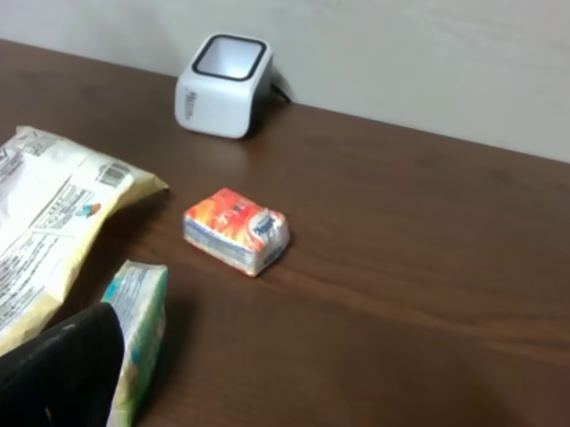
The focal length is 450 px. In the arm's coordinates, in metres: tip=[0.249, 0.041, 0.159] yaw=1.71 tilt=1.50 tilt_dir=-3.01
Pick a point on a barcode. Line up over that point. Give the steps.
Barcode: pixel (114, 174)
Spot straight below the gripper: below the picture
Gap right in the picture: about -0.165 m
Gap up in the picture: about 0.236 m
Picture right, in the arm's axes = (cos(yaw), sin(yaw)) = (cos(1.71), sin(1.71)) = (-0.139, 0.990)
Picture up, in the arm's axes = (-sin(yaw), cos(yaw)) = (-0.990, -0.139)
Move = gap right * picture right + gap up * picture up = -0.165 * (-0.139, 0.990) + 0.236 * (-0.990, -0.139) = (-0.211, -0.196) m
Target = tip + move = (0.249, 0.041) + (-0.211, -0.196) = (0.038, -0.155) m
Distance to move = sqrt((-0.211)^2 + (-0.196)^2) = 0.288 m
Lined up to begin with (within 0.02 m)? 0.288 >= 0.02, so no
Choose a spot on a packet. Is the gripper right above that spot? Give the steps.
Packet: pixel (2, 233)
Spot straight below the gripper: below the picture
Gap right in the picture: about -0.209 m
Gap up in the picture: about 0.168 m
Picture right, in the arm's axes = (cos(yaw), sin(yaw)) = (cos(1.71), sin(1.71)) = (-0.139, 0.990)
Picture up, in the arm's axes = (-sin(yaw), cos(yaw)) = (-0.990, -0.139)
Move = gap right * picture right + gap up * picture up = -0.209 * (-0.139, 0.990) + 0.168 * (-0.990, -0.139) = (-0.137, -0.230) m
Target = tip + move = (0.249, 0.041) + (-0.137, -0.230) = (0.112, -0.189) m
Distance to move = sqrt((-0.137)^2 + (-0.230)^2) = 0.268 m
Lined up (within 0.02 m)? 0.268 >= 0.02, so no
